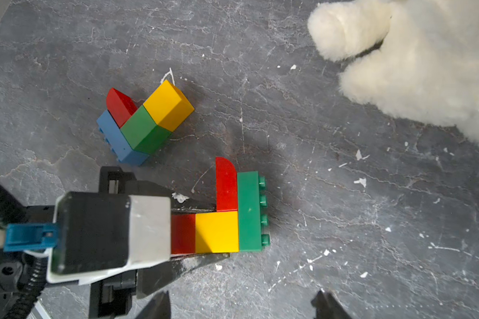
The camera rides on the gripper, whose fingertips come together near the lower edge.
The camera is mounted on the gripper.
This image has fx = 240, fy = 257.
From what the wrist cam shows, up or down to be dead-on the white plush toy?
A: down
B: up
B
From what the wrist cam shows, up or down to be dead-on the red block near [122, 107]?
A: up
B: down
A
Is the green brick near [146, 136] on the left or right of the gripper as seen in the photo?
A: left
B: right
A
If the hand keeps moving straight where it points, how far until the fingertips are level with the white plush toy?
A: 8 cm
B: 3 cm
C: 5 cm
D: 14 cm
A
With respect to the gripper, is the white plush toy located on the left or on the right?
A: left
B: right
B
